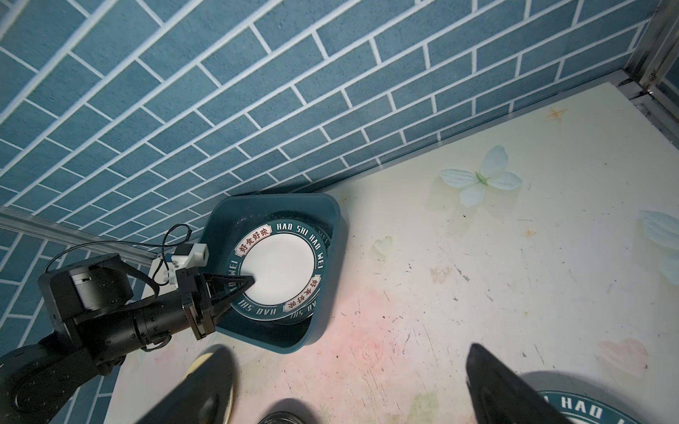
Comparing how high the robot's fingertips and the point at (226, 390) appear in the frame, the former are higher.
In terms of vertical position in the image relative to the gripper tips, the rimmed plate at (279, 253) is further up.
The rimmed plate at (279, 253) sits 0.37 metres from the gripper's fingertips.
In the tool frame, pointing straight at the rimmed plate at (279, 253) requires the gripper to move down.
